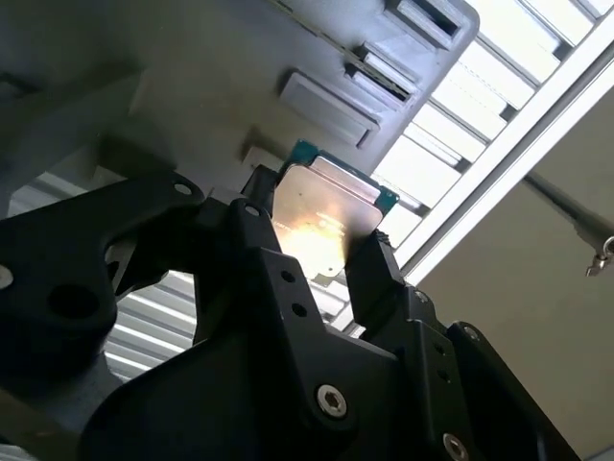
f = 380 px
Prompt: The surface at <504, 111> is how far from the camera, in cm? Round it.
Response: It's about 23 cm away.

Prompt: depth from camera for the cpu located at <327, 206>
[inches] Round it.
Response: Depth: 6 in.

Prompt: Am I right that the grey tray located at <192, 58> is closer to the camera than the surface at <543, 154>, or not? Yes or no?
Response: yes

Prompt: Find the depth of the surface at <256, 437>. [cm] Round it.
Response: It's 6 cm away.

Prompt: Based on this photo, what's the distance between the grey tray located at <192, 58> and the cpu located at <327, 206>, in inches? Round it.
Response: It comes to 5 in.

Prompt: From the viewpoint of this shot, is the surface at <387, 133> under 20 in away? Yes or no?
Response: yes

